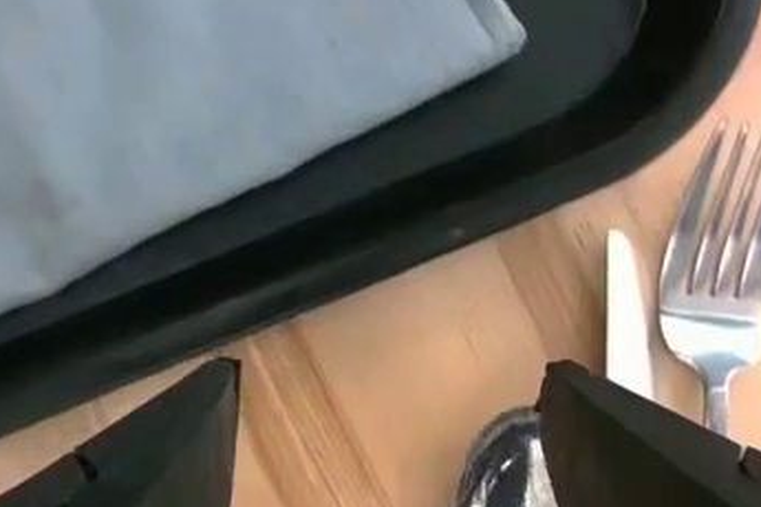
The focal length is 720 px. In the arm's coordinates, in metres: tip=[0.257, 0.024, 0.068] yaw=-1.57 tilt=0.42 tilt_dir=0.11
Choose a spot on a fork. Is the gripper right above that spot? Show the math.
Fork: at (731, 261)
Where the gripper would land: (392, 368)
Gap right in the image ≈ 0.092 m
Gap up in the image ≈ 0.029 m
Image right, in the arm's axes = (cos(yaw), sin(yaw)) = (cos(-1.57), sin(-1.57)) = (0.001, -1.000)
Image up, in the arm's axes = (-sin(yaw), cos(yaw)) = (1.000, 0.001)
Move = gap right × image right + gap up × image up = 0.092 × (0.001, -1.000) + 0.029 × (1.000, 0.001) = (0.029, -0.092) m
Target = tip + move = (0.257, 0.024) + (0.029, -0.092) = (0.286, -0.068) m
Length of the move = √(0.029² + (-0.092)²) = 0.096 m
Lined up (within 0.02 m)? 0.096 ≥ 0.02, so no
